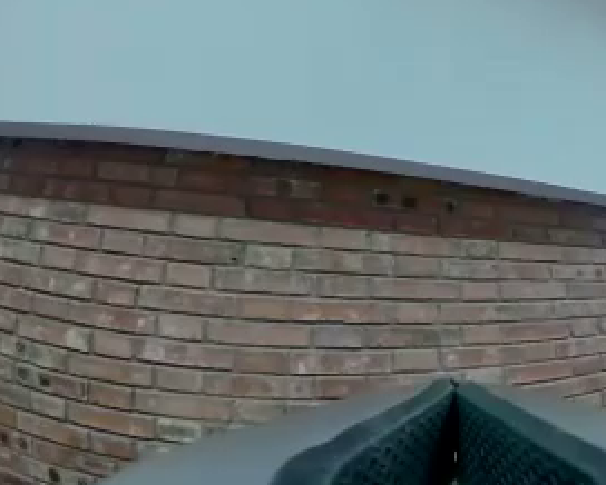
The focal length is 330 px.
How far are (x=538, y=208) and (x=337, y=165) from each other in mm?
625

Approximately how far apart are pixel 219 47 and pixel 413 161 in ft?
1.849

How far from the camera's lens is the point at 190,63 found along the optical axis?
81.2cm

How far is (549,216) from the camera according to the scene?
2.759 feet

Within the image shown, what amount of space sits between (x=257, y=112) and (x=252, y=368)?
0.577m

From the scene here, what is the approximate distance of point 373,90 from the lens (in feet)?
2.576

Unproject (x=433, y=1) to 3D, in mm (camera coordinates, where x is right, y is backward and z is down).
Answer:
(342, -854, -762)

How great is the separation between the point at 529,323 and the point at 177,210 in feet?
3.214

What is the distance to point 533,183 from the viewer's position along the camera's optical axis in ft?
2.435

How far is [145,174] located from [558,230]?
1.188 meters

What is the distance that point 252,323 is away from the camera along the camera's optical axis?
82.5cm

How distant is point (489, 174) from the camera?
2.444 feet

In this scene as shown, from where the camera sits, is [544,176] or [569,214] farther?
[569,214]

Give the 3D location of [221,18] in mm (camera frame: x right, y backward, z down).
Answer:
(-254, -841, -570)

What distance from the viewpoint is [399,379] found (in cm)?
77.9

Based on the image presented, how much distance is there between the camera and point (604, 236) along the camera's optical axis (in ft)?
2.678

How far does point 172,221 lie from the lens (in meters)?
0.883

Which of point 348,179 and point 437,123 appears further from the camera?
point 348,179

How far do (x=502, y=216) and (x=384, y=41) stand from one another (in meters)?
0.610

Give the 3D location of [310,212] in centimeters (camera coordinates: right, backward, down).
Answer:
(1.8, -87.1, -7.5)
